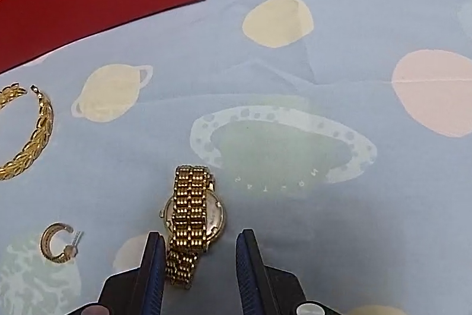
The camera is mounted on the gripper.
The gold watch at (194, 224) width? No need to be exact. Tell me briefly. Best guess: 1 inch.
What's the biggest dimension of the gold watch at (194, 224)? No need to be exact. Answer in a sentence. I'd put the gold watch at (194, 224) at 2 inches.
